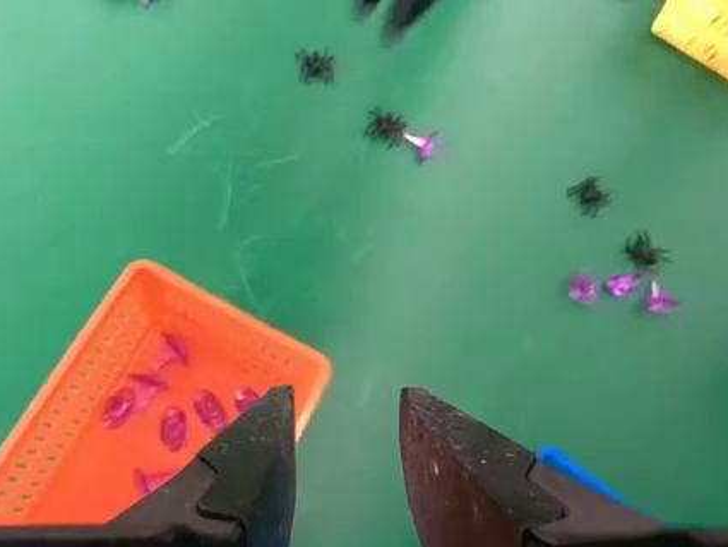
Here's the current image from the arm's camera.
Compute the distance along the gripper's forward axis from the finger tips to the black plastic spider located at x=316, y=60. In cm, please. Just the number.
33.9
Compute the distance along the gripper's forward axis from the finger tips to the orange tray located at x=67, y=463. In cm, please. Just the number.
14.8
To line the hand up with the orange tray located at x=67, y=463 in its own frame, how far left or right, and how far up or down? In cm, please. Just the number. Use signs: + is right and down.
(-13.2, 11.7)
